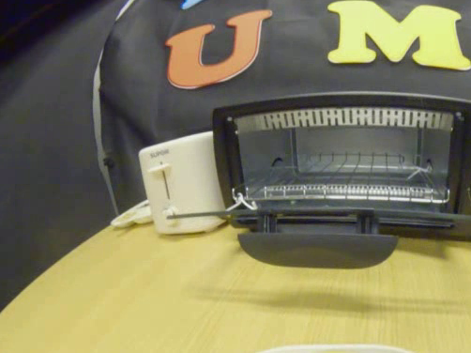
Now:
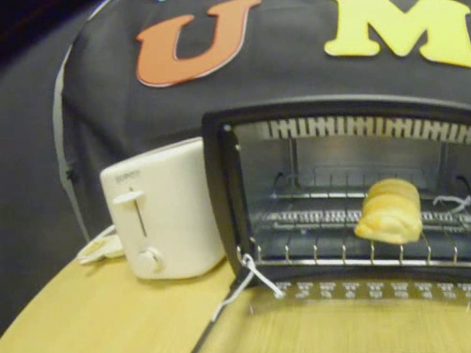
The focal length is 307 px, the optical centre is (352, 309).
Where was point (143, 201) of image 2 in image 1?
[169, 172]
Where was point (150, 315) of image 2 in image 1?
[165, 257]
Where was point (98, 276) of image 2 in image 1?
[127, 236]
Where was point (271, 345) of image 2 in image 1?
[247, 270]
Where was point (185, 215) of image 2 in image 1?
[200, 184]
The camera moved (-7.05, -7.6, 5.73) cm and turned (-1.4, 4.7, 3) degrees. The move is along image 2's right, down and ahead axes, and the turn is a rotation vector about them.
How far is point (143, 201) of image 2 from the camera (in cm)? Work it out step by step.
Match in image 1: (169, 172)
Lens distortion: too large to triangulate
Depth by eye ≈ 22.1 cm
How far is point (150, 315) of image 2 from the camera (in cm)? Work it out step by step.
Match in image 1: (165, 257)
Lens distortion: too large to triangulate
Depth by eye ≈ 25.2 cm
